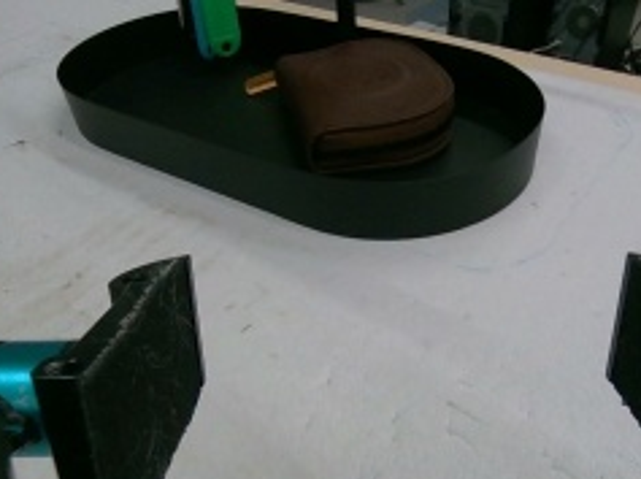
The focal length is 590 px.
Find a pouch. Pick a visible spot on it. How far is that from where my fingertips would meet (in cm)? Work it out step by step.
Where the fingertips would meet: at (405, 358), depth ≈ 11.2 cm
Pouch: at (366, 87), depth ≈ 30.7 cm
Forward = object depth − fingertip depth = 30.7 − 11.2 = 19.5 cm
Right of the fingertips ≈ -0.5 cm
Down from the fingertips ≈ -13.0 cm
Straight-line distance = √(forward² + right² + down²) = √(19.5² + (-0.5)² + (-13.0)²) = 23.4 cm
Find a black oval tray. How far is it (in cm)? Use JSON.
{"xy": [163, 106], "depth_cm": 36.7}
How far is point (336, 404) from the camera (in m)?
0.200
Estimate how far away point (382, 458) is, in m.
0.184
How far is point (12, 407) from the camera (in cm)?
7.8
